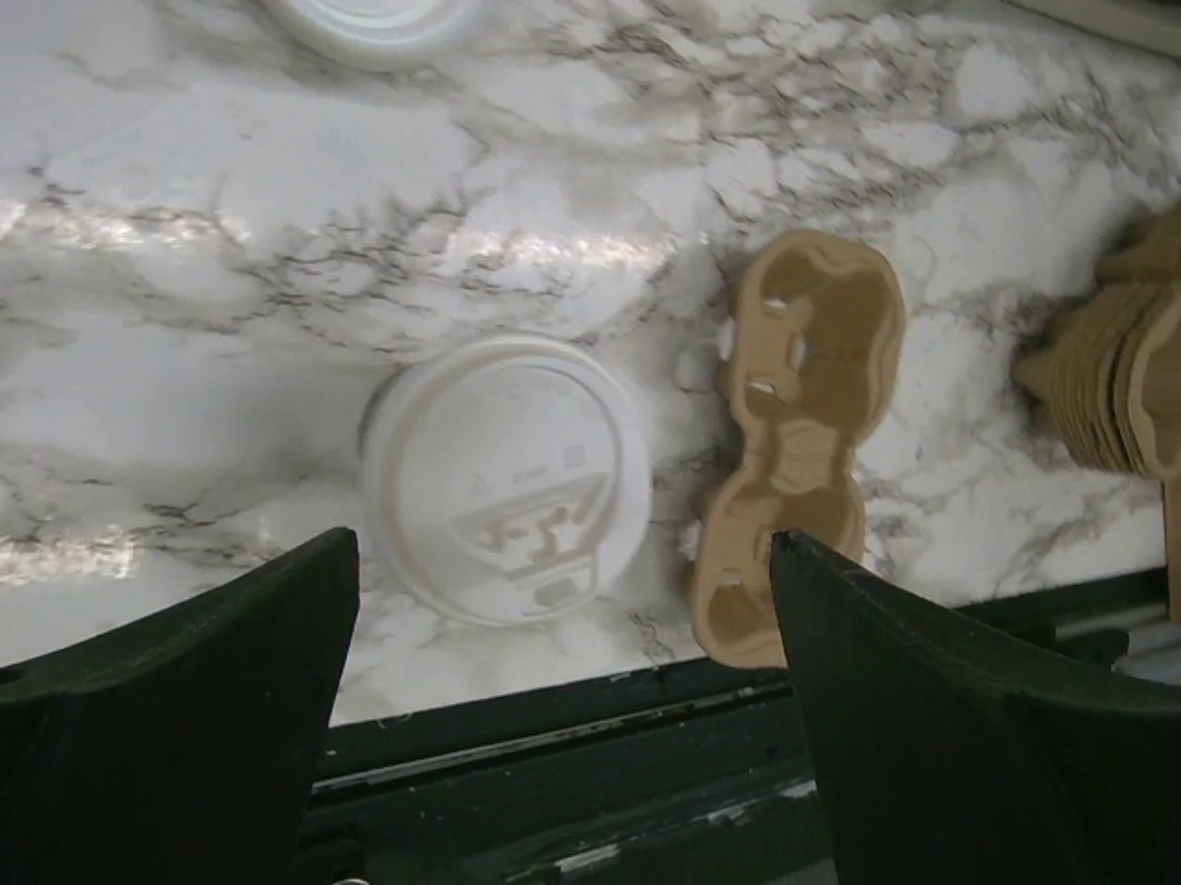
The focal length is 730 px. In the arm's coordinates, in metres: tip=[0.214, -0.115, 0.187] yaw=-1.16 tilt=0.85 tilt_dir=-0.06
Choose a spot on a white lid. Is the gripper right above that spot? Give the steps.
White lid: pixel (506, 474)
Spot straight below the gripper: (474, 490)
Gap right in the image ≈ 0.010 m
Gap up in the image ≈ 0.005 m
Image right, in the arm's axes = (cos(yaw), sin(yaw)) = (cos(-1.16), sin(-1.16)) = (0.399, -0.917)
Image up, in the arm's axes = (-sin(yaw), cos(yaw)) = (0.917, 0.399)
Move = gap right · image right + gap up · image up = 0.010 · (0.399, -0.917) + 0.005 · (0.917, 0.399) = (0.009, -0.007) m
Goal = tip + move = (0.214, -0.115) + (0.009, -0.007) = (0.223, -0.122) m
Length of the move = √(0.009² + (-0.007)²) = 0.011 m
Lined up (within 0.02 m)? 0.011 < 0.02, so yes
